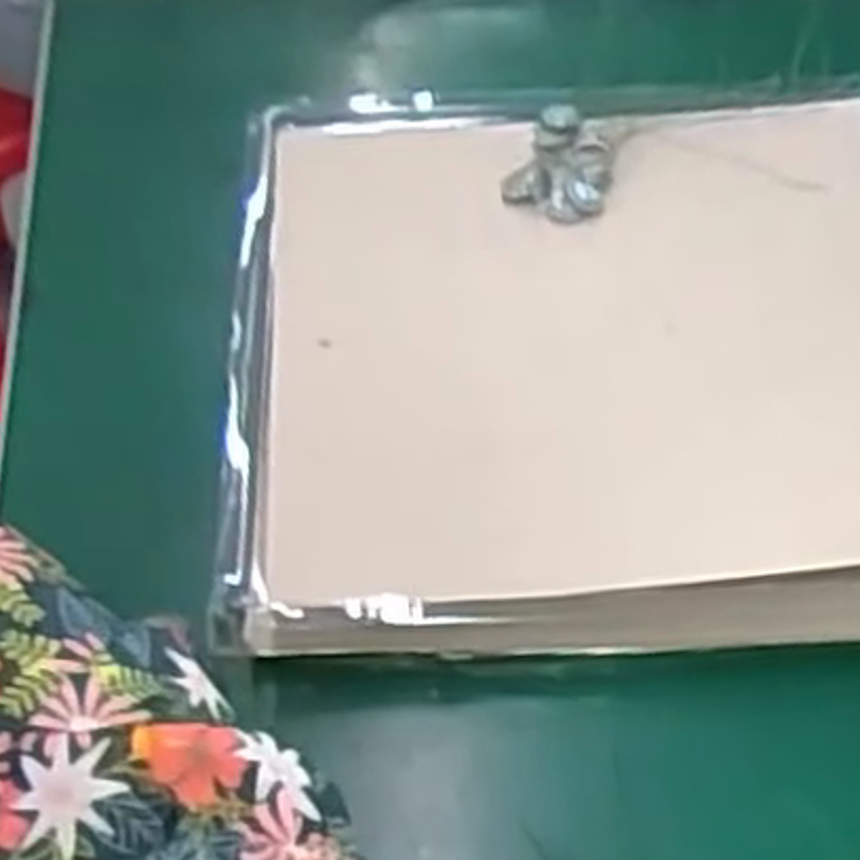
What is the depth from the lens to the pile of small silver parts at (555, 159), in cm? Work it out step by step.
Opposite edges: (579, 111), (542, 216)
Real size across the line of sight: about 3.4 cm
Size in the image = sqrt((579 - 542)^2 + (216 - 111)^2) = 111 px
Focal length: about 1540 px
Depth = focal length * real size / size in the image = 1540 * 3.4 / 111 = 47.2 cm
